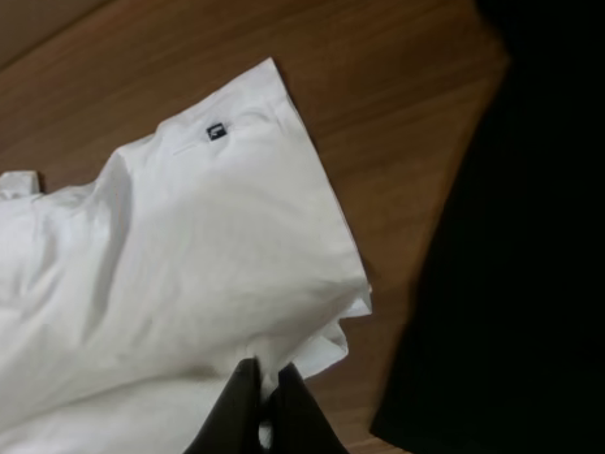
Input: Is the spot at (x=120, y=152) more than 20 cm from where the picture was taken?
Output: Yes.
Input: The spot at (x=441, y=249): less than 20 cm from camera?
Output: No.
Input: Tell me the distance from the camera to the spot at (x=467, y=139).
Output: 36.4 cm.
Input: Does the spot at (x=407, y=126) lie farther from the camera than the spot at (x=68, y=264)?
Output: No.
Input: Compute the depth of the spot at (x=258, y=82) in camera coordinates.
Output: 40.3 cm.
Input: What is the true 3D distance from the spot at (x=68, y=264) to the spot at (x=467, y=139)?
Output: 41.9 cm.
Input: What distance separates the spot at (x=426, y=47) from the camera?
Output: 37.3 cm.
